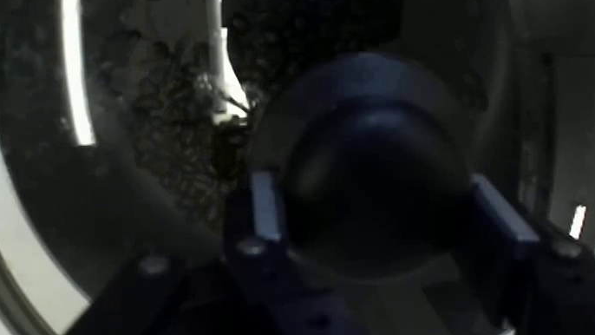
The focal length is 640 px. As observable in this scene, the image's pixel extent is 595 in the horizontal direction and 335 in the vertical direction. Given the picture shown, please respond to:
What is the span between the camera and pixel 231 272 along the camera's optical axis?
0.122 meters

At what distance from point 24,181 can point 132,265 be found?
125 millimetres

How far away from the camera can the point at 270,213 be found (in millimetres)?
144

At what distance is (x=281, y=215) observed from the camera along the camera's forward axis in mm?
144

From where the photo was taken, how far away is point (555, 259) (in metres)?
0.129

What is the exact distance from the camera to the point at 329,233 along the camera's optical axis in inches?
6.17

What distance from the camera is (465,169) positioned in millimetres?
160

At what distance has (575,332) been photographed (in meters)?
0.100

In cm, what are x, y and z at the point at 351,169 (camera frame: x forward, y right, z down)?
(15.3, 1.3, 0.0)

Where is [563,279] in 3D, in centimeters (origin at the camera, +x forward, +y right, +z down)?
(11.9, 4.7, 2.0)

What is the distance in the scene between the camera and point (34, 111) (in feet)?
0.737

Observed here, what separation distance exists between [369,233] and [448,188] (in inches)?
0.87

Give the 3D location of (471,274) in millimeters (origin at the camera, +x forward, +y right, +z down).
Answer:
(159, 42, 26)

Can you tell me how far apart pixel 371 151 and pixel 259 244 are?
0.130 feet

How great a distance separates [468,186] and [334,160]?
0.115ft

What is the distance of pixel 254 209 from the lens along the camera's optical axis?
0.149 meters
